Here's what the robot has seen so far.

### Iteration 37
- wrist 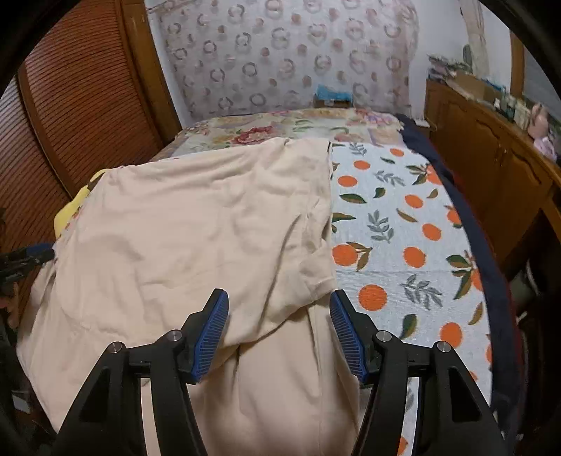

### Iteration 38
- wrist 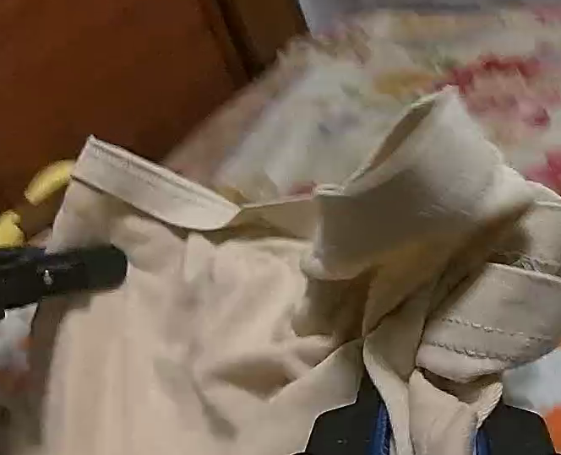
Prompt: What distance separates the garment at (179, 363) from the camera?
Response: 0.20 m

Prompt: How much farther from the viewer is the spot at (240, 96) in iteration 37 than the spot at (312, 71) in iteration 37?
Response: 0.26 m

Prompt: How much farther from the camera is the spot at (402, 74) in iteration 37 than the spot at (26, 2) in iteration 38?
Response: 0.37 m

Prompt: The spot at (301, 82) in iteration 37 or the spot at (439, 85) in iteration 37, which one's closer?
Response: the spot at (439, 85) in iteration 37

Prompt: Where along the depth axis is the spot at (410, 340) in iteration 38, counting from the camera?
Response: 0.11 m

